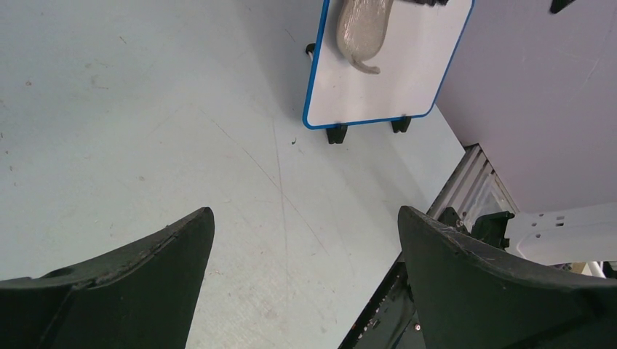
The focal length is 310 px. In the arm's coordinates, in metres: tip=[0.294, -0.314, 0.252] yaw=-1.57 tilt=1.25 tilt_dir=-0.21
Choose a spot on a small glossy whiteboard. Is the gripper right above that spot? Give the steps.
Small glossy whiteboard: at (352, 97)
Going straight down, the gripper lands at: (194, 247)
Error right in the image ≈ 0.189 m
Error up in the image ≈ 0.217 m
Image right, in the arm's axes = (cos(yaw), sin(yaw)) = (cos(-1.57), sin(-1.57)) = (0.001, -1.000)
Image up, in the arm's axes = (-sin(yaw), cos(yaw)) = (1.000, 0.001)
Move = error right × image right + error up × image up = 0.189 × (0.001, -1.000) + 0.217 × (1.000, 0.001) = (0.217, -0.189) m
Target = tip + move = (0.294, -0.314) + (0.217, -0.189) = (0.511, -0.503) m
Length of the move = √(0.217² + (-0.189)²) = 0.288 m
Lined up (within 0.02 m)? 0.288 ≥ 0.02, so no
